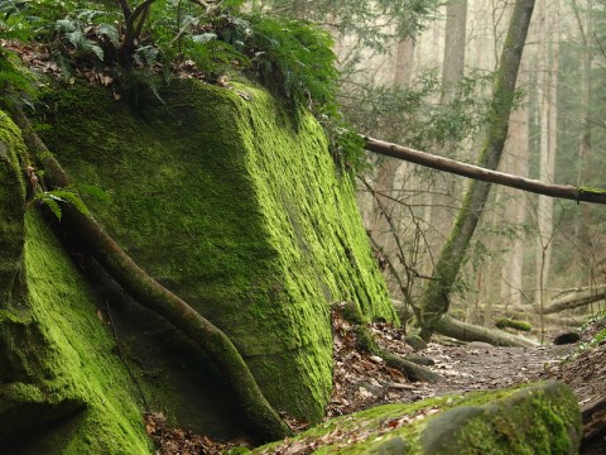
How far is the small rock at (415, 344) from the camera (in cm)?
969.5
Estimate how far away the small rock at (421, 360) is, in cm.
806.2
